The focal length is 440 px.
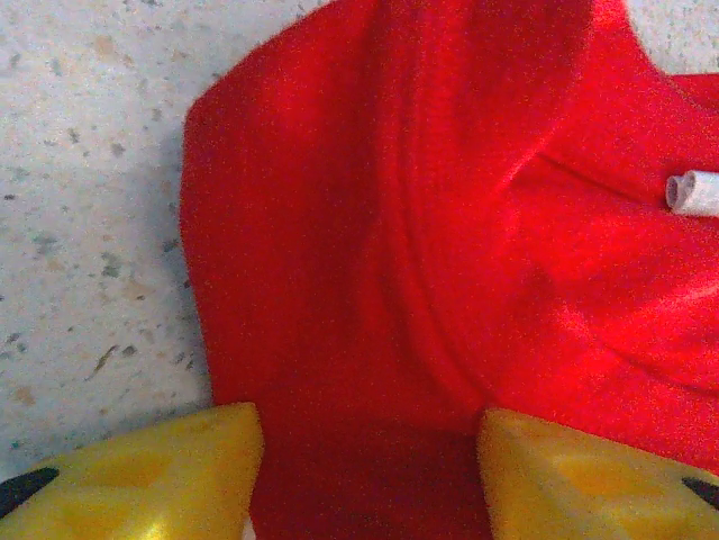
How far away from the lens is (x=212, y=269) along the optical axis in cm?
8.5

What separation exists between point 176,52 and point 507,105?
73mm

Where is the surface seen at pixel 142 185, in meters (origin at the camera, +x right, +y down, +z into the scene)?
(-0.040, -0.015, 0.080)

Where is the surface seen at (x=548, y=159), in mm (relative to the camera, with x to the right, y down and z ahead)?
(53, -31, 123)

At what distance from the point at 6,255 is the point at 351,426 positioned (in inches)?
2.73

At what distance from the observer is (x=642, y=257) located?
0.411 ft

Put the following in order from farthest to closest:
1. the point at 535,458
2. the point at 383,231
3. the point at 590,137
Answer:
the point at 590,137, the point at 383,231, the point at 535,458

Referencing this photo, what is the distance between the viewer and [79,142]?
0.243ft

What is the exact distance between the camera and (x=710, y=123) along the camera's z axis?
14.6cm

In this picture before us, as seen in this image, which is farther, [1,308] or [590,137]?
[590,137]

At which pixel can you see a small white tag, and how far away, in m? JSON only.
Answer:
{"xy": [697, 190], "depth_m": 0.135}

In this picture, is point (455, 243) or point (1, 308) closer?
point (1, 308)

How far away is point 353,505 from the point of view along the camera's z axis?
9.5cm

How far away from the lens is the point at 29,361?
0.240ft

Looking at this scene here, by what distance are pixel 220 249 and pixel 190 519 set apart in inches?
1.82

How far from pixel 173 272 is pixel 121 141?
0.025 metres

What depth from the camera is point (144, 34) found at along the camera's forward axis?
78 millimetres

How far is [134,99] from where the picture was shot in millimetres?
78
